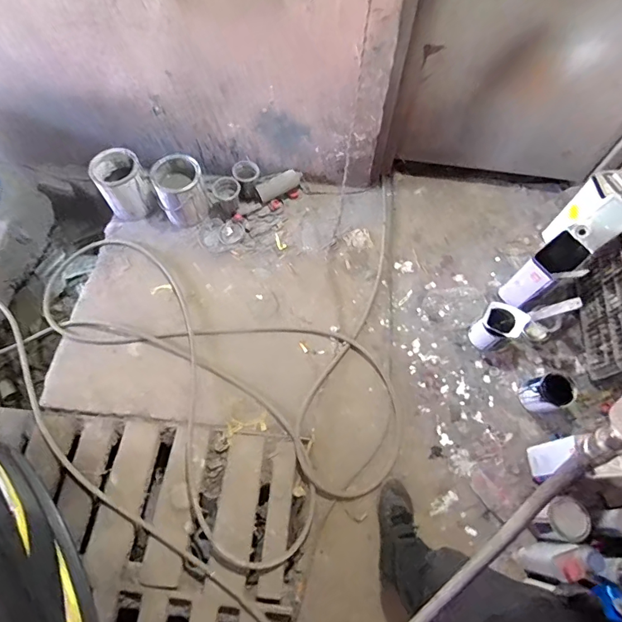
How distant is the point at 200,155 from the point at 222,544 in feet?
4.40

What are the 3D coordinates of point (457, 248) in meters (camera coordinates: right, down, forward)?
(0.567, -0.242, 1.634)

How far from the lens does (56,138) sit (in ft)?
5.65

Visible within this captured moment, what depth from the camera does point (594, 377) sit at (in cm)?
141.6

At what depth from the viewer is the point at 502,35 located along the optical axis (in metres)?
1.24

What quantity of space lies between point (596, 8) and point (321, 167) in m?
0.92

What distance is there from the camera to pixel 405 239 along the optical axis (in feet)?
5.43

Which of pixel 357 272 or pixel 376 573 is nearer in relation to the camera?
pixel 376 573

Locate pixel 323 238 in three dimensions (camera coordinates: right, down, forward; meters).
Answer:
(0.049, -0.281, 1.636)

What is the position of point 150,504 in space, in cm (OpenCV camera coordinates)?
(-49.9, 60.3, 131.5)

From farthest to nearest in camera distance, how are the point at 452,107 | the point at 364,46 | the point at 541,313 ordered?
the point at 452,107 > the point at 541,313 > the point at 364,46

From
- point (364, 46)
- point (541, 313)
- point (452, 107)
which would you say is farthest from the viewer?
point (452, 107)

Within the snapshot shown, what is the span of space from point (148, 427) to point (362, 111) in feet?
4.05

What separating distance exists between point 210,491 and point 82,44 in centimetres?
139.5

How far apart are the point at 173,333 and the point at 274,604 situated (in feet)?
2.84

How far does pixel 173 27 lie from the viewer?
1.17m

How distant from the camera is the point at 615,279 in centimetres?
136.0

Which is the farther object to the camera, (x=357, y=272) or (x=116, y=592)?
(x=357, y=272)

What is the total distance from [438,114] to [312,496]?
1369mm

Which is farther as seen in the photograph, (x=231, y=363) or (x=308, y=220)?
(x=308, y=220)

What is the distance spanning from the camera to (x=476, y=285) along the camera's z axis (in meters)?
1.58

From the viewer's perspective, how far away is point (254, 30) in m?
1.16

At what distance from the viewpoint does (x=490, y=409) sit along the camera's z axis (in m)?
1.39
